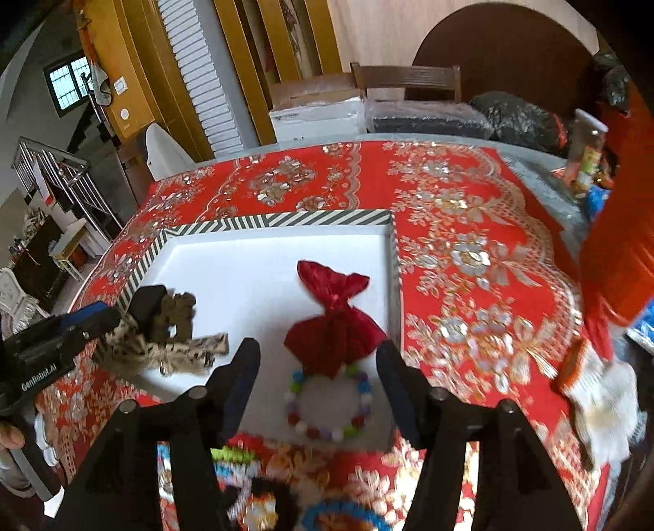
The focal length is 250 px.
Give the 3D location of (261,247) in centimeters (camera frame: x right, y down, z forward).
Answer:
(-6.7, -3.9, 30.3)

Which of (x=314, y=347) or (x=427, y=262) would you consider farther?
(x=427, y=262)

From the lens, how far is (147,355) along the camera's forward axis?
204mm

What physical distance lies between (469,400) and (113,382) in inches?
15.12

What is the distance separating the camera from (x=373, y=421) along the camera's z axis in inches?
6.22

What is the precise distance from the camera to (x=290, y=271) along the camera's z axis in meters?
0.271

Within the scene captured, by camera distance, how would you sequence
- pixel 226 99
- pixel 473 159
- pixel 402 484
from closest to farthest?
pixel 402 484 < pixel 473 159 < pixel 226 99

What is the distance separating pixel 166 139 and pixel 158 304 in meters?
1.059

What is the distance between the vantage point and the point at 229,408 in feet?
0.241

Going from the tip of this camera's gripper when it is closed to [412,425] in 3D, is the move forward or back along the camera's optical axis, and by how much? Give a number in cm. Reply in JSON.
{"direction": "back", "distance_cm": 6.2}

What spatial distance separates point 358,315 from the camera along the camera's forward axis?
7.80 inches

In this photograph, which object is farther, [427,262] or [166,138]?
[166,138]

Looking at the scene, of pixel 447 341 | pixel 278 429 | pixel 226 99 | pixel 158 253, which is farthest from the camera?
pixel 226 99

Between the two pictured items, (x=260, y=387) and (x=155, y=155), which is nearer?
(x=260, y=387)

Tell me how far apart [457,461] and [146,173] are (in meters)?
1.437

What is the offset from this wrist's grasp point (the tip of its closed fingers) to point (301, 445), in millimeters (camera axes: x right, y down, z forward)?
(-12, 90, 32)

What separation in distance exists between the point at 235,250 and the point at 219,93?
3.269 feet

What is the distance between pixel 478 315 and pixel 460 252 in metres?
0.081

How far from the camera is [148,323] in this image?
0.233 meters

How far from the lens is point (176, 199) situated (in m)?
0.491

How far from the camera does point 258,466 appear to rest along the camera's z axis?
147 millimetres

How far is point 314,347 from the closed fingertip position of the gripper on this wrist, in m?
0.048

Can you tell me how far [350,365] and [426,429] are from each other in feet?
0.420

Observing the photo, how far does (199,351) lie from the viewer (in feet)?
0.680

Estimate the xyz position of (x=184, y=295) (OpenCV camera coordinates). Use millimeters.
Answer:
(-152, 19, 264)

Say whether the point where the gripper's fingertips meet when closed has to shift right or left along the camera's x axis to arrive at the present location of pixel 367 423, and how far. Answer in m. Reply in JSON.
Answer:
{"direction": "right", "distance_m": 0.036}

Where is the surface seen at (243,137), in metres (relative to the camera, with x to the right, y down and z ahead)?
(-0.351, -0.696, 1.045)
